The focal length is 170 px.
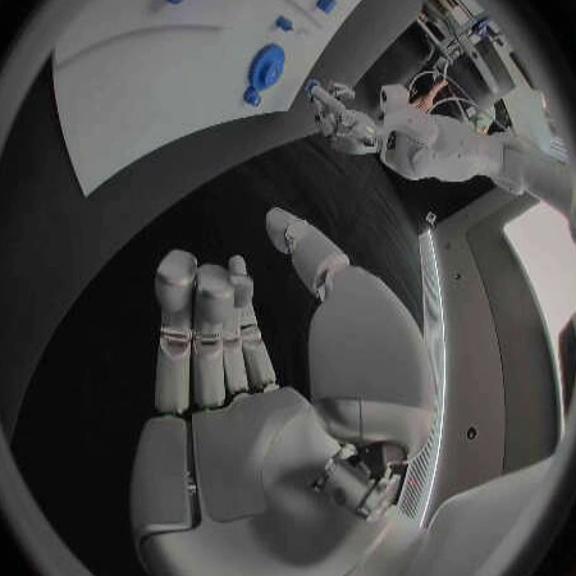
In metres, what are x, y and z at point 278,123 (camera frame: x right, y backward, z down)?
(-0.020, -0.353, -0.325)

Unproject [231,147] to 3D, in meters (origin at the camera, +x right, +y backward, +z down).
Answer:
(-0.109, -0.285, -0.221)

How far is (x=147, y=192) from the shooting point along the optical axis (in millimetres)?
177

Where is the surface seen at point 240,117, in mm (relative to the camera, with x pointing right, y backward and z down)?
(-74, -219, -220)

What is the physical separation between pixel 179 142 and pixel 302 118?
42.1cm

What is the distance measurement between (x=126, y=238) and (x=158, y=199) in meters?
0.070

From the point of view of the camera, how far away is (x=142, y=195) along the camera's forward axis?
0.170 meters

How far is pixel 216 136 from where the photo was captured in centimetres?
22.5

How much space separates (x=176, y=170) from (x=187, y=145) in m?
0.037

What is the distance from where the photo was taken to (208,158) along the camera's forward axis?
9.79 inches

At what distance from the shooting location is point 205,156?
0.240 m

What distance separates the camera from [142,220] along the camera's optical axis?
20.0 cm

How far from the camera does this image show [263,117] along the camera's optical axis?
28.3cm

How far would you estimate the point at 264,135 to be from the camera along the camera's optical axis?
0.351 m

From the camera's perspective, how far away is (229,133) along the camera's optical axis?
24.6cm
